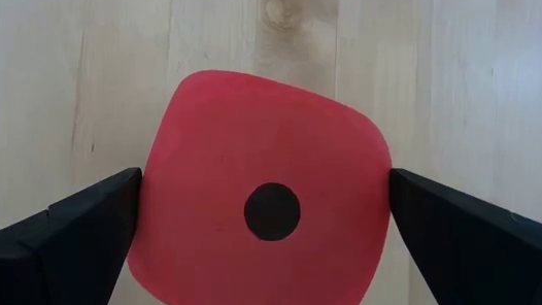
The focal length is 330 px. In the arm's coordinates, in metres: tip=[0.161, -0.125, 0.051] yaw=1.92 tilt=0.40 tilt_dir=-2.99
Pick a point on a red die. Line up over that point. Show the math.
Red die: at (261, 199)
Spot straight below the gripper: (261, 184)
Error right in the picture ≈ -0.001 m
Error up in the picture ≈ -0.004 m
Picture right, in the arm's axes = (cos(yaw), sin(yaw)) = (cos(1.92), sin(1.92)) = (-0.342, 0.940)
Picture up, in the arm's axes = (-sin(yaw), cos(yaw)) = (-0.940, -0.342)
Move = error right × picture right + error up × picture up = -0.001 × (-0.342, 0.940) + (-0.004) × (-0.940, -0.342) = (0.004, 0.000) m
Target = tip + move = (0.161, -0.125) + (0.004, 0.000) = (0.165, -0.125) m
Distance to move = √(0.004² + 0.000²) = 0.004 m
Already lined up (within 0.02 m)? 0.004 < 0.02, so yes
